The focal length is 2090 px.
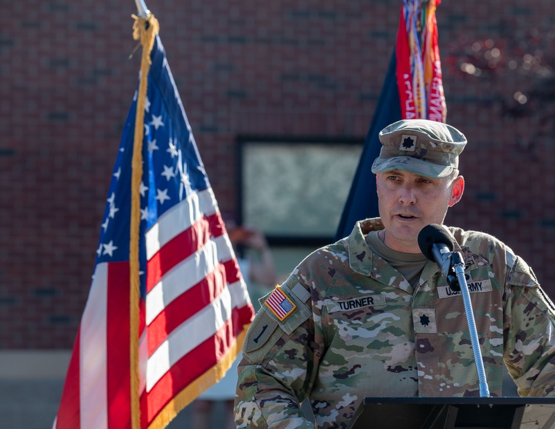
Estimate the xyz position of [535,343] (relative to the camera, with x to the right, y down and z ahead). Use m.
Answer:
(0.77, 0.38, 6.22)

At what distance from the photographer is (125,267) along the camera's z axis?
32.3 ft

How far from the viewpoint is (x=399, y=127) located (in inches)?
247

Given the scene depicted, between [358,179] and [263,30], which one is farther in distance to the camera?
[263,30]

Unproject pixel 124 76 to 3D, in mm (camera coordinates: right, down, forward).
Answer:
(-1270, -1144, 17346)

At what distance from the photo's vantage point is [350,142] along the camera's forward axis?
1805cm

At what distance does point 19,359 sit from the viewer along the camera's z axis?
1687cm

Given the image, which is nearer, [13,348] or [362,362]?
[362,362]

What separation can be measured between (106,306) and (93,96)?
304 inches

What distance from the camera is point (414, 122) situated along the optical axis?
20.8ft

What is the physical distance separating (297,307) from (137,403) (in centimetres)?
340

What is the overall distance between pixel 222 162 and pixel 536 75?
9.57ft

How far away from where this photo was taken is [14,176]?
55.9ft

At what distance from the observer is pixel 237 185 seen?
1756 centimetres

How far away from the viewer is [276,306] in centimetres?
603

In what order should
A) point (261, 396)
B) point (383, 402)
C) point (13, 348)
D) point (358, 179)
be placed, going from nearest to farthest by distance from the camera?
point (383, 402)
point (261, 396)
point (358, 179)
point (13, 348)

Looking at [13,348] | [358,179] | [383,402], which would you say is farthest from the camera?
[13,348]

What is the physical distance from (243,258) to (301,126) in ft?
6.24

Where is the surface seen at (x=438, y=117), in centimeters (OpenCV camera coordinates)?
(76, -46, 987)

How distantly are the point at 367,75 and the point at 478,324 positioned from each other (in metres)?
12.0

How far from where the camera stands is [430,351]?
19.9 feet

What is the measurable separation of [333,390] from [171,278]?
3975mm

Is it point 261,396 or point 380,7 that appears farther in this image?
point 380,7
